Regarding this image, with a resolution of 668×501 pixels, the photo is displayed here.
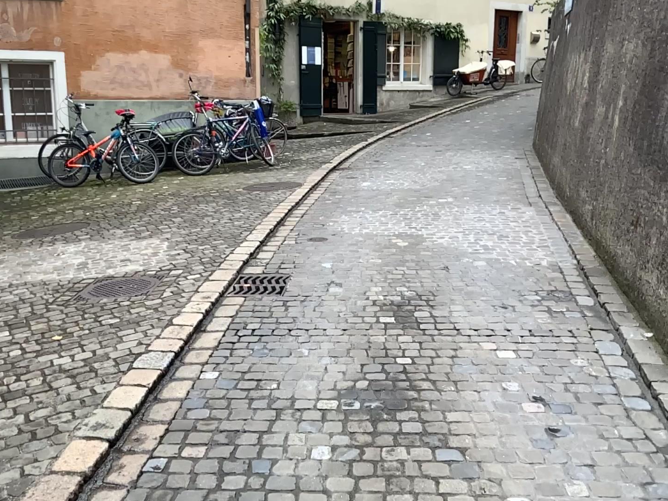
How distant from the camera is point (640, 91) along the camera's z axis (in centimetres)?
476

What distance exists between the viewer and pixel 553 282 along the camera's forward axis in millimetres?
4855

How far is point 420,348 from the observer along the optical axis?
3.82m

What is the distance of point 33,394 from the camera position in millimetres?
3368

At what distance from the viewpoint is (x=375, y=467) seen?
2.75 meters

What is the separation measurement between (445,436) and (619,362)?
1139 mm

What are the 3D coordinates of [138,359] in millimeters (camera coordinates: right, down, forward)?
(-974, 542, 3709)

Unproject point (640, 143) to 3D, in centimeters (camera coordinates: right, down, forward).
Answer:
(191, -67, 460)

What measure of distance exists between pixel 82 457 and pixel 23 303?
7.78 feet

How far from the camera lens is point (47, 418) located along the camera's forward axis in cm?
311

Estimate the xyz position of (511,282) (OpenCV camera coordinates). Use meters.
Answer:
(1.16, 0.21, 4.87)

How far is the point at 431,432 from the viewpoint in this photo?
9.80 feet

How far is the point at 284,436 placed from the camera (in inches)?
118

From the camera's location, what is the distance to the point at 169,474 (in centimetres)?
274
